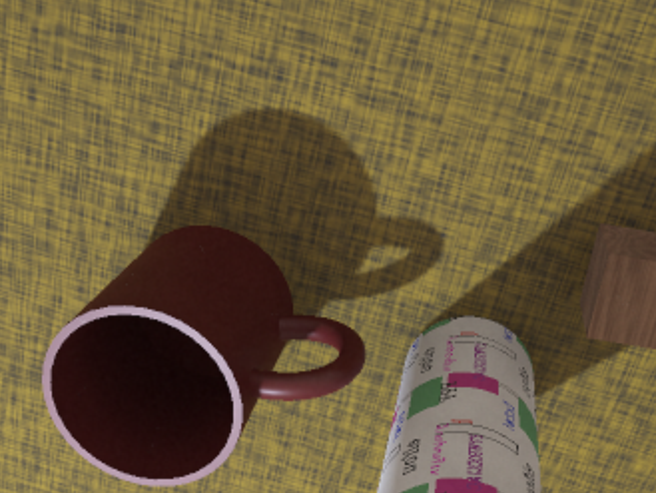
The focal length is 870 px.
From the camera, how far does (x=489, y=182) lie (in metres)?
0.331

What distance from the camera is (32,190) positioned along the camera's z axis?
36.7 centimetres

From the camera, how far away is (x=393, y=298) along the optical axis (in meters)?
0.355

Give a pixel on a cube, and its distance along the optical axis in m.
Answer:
[641,288], 0.301 m

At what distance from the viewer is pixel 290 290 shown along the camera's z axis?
1.188 feet

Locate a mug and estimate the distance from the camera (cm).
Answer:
[162, 378], 36.7 cm

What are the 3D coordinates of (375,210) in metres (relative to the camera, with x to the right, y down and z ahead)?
(0.019, -0.014, 0.343)

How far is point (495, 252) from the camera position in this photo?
0.340 m

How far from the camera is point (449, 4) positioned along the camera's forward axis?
0.313 metres

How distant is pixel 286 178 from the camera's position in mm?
346

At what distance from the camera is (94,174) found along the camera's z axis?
14.17 inches
